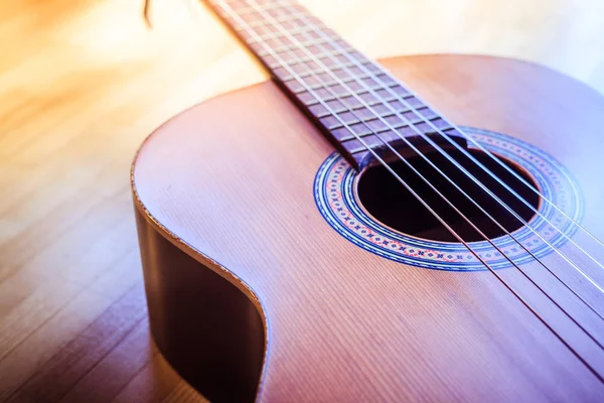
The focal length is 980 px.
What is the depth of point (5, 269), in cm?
54.3
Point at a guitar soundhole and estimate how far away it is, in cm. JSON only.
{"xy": [425, 221], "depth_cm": 48.7}
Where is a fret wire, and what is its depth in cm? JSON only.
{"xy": [298, 47], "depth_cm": 54.4}
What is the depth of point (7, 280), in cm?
53.7
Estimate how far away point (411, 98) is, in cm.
50.3
